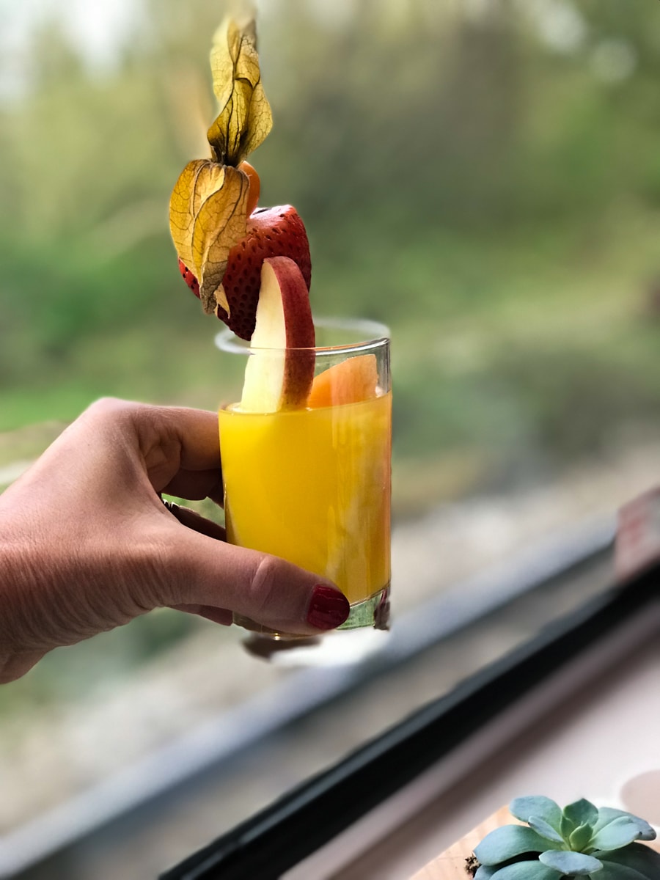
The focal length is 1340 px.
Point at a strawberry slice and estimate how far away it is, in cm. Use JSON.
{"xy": [251, 259], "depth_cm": 42.8}
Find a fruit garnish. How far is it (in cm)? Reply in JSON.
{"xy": [233, 194], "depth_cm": 41.4}
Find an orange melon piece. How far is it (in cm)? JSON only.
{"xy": [345, 383], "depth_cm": 44.4}
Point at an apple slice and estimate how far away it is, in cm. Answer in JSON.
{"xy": [281, 342], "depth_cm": 43.3}
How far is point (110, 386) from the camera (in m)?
0.56
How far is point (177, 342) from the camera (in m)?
0.58
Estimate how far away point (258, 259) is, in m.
0.43
